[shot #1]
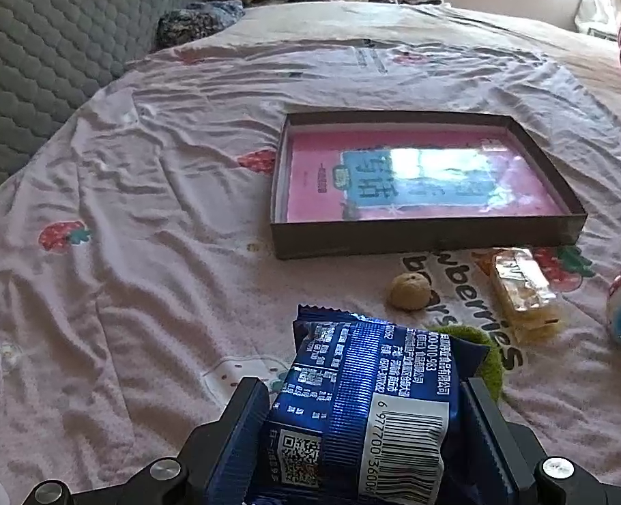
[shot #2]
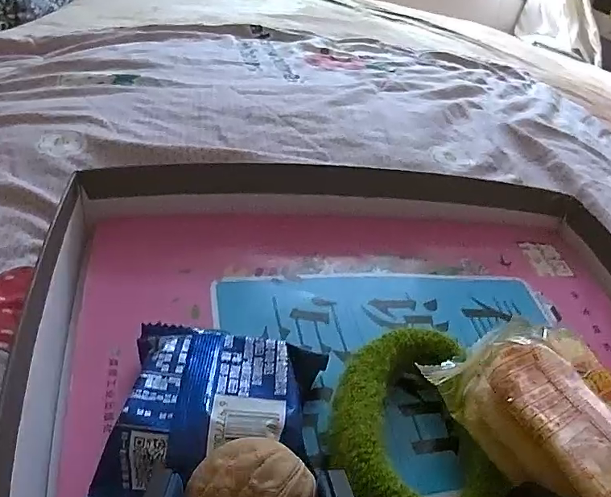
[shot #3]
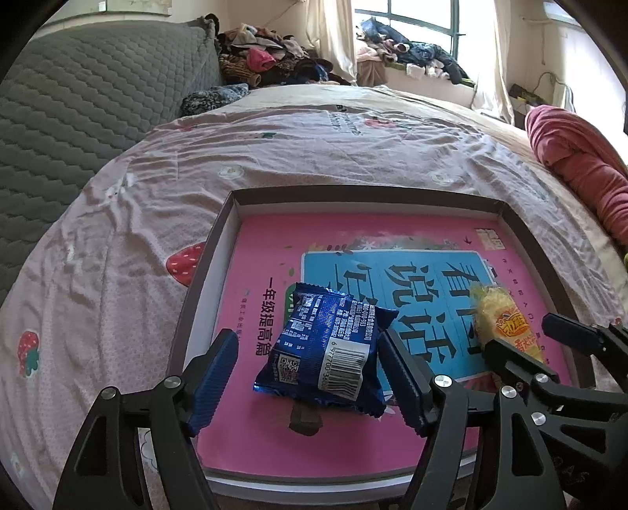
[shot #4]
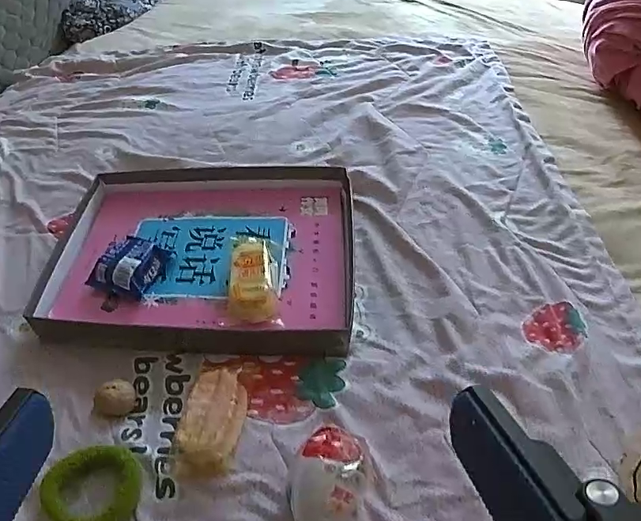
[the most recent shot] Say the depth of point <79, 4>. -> 112.2cm
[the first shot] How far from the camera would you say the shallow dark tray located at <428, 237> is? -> 35.7cm
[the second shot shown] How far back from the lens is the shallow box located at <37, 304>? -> 16.2cm
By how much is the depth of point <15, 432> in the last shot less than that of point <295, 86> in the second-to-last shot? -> 94.8cm
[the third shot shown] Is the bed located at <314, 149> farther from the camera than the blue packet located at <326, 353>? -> Yes
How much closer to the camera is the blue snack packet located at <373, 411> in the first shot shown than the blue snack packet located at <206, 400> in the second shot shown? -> 3.3cm
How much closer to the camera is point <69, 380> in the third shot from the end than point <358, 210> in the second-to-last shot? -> 5.9cm
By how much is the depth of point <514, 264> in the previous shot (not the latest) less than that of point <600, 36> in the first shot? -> 182.1cm
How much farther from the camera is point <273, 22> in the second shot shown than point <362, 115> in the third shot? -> 36.3cm
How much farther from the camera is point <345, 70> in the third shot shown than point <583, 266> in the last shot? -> 104.4cm
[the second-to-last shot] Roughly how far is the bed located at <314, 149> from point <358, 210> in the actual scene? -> 15.3cm
